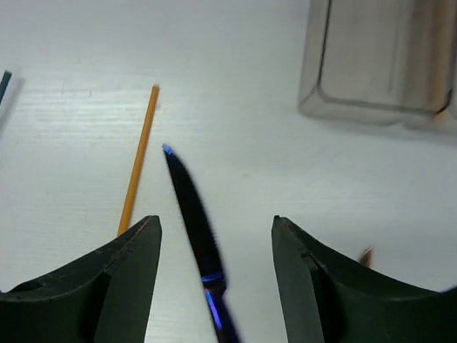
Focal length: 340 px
[request] How far is the chopstick at [137, 168] laterally from where the fingertips are, in inches? Leave out the unit. Count right as positive.
[reply] -2.3
[request] How far is the chopstick at [137, 168] beyond where the jaws currently end, along the gripper axis, in inches? Leave out the unit.
[reply] 3.7
